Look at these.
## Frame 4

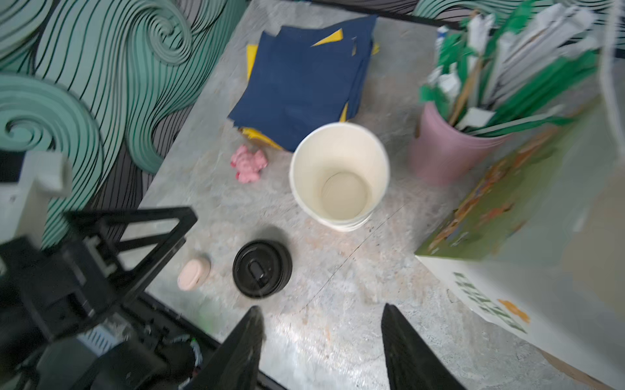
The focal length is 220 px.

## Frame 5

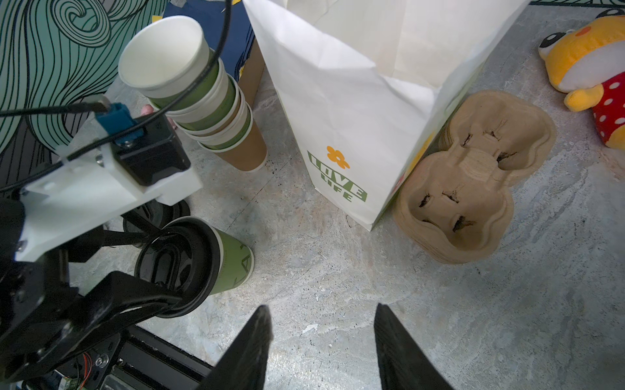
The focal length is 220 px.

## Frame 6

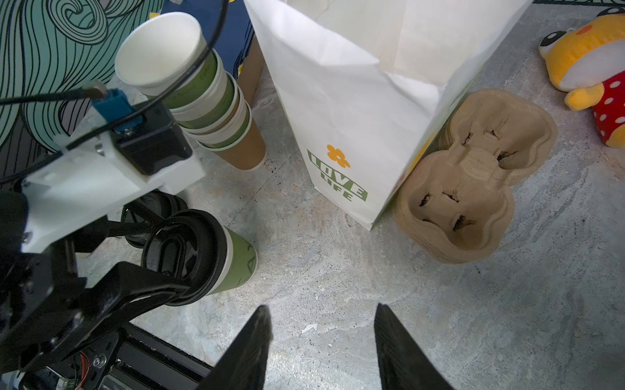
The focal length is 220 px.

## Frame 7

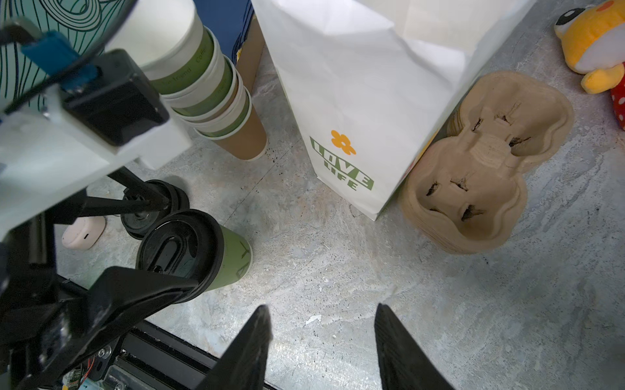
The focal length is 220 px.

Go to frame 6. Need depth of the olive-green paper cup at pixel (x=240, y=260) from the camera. about 27.1cm
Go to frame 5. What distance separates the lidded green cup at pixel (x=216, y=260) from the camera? about 22.6cm
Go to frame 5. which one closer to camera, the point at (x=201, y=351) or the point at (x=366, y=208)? the point at (x=366, y=208)
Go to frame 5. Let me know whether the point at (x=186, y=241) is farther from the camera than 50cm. no
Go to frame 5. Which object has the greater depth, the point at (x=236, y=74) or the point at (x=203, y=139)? the point at (x=236, y=74)
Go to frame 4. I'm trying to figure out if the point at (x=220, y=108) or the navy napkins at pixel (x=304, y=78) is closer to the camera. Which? the navy napkins at pixel (x=304, y=78)
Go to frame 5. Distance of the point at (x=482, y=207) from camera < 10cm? no
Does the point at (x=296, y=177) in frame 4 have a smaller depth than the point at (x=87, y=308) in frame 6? no
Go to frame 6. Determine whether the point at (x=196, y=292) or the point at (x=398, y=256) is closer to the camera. the point at (x=196, y=292)
